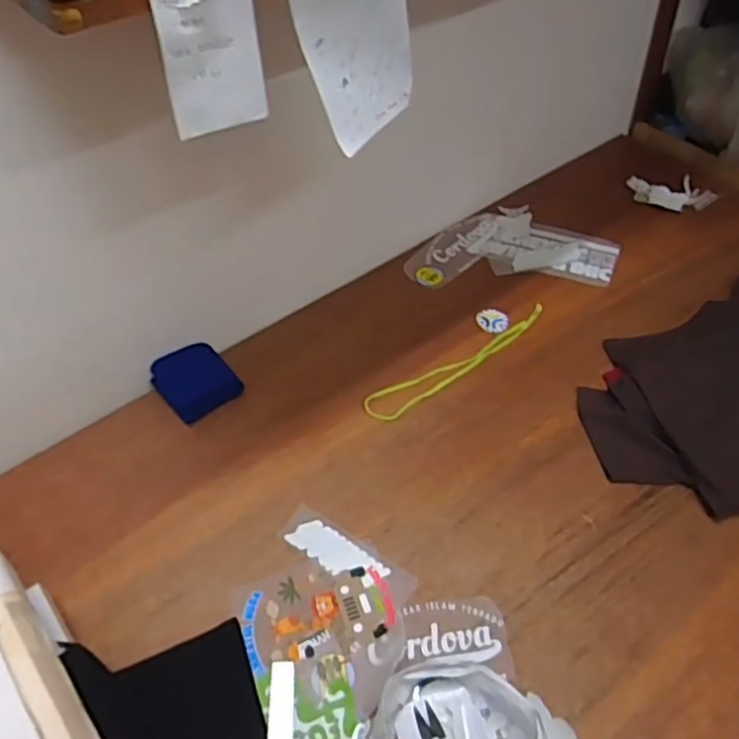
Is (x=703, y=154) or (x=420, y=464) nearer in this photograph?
(x=420, y=464)

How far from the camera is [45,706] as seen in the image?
0.611 metres

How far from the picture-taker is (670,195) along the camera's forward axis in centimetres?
133.3

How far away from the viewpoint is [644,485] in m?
0.909

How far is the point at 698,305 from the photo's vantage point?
1127 mm

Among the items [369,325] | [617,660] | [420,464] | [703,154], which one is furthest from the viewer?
[703,154]

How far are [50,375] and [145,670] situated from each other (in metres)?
0.479

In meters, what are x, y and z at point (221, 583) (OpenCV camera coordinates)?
(-0.190, 0.281, 0.857)

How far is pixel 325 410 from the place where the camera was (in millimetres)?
1042

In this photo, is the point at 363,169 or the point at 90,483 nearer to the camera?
the point at 90,483

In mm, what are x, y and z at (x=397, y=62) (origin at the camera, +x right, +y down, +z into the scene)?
(28, -284, 620)

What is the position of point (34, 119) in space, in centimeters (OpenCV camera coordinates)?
(-39.8, -29.7, 81.5)

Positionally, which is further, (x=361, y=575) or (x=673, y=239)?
(x=673, y=239)

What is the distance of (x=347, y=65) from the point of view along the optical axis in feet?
1.915

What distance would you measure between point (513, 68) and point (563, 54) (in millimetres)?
105

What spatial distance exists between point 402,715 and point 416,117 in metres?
1.195

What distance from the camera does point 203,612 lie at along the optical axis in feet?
2.733

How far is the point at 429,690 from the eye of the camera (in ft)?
2.545

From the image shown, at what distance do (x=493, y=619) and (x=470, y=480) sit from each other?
20.2 cm

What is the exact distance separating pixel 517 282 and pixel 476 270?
0.081 meters

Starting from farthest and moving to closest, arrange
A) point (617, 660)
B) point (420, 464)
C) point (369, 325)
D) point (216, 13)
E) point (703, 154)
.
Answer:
point (703, 154) > point (369, 325) > point (420, 464) > point (617, 660) > point (216, 13)

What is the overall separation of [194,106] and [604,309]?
0.847 metres

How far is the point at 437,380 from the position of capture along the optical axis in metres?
1.055
